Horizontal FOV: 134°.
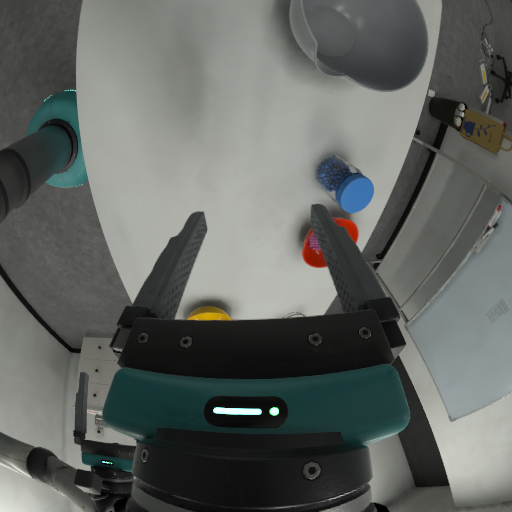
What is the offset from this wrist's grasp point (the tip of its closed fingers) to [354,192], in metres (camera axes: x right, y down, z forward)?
(0.143, -0.063, 0.125)

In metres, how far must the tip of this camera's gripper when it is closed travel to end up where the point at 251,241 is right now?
0.274

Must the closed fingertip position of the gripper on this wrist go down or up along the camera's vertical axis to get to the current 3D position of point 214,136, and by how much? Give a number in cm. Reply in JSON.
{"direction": "up", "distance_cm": 14.4}

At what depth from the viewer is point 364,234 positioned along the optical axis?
500 millimetres

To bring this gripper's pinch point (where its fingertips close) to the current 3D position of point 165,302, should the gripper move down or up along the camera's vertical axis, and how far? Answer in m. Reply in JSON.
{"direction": "down", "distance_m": 0.051}

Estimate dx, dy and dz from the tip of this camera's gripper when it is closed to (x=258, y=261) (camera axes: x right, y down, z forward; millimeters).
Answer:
(4, 42, 318)

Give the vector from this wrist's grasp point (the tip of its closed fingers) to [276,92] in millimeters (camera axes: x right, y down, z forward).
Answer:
(28, -204, 87)

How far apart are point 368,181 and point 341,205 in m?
0.056

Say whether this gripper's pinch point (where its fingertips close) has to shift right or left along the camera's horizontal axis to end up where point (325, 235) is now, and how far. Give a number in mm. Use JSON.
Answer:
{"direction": "right", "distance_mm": 39}

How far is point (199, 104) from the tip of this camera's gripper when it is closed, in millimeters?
211

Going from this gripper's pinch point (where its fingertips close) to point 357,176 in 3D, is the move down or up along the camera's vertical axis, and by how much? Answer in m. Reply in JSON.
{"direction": "up", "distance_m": 0.085}

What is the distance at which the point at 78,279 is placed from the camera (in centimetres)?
129.8

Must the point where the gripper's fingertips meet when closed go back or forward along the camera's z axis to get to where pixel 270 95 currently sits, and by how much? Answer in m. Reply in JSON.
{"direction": "forward", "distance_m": 0.089}

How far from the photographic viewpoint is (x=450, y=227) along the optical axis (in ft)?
3.691

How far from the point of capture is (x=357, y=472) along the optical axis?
2.4 centimetres

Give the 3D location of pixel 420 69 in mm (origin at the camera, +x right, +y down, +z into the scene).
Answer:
(208, -236, 147)

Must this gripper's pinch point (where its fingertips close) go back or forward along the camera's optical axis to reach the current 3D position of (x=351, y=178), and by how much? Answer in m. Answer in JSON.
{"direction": "forward", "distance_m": 0.115}

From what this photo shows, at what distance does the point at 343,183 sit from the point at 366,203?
5.7 centimetres

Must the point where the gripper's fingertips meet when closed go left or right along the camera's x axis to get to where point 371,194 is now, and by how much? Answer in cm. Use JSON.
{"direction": "right", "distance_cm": 17.8}

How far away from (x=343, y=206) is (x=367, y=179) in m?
0.056
